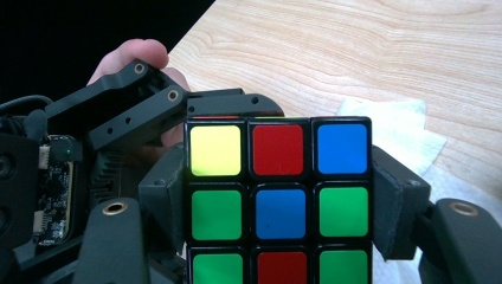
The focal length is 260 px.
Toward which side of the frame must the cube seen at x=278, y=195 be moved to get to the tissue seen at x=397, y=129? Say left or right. right
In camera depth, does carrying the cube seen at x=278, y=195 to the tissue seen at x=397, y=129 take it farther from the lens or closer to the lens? farther
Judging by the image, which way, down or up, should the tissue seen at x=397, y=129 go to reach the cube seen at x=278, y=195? down
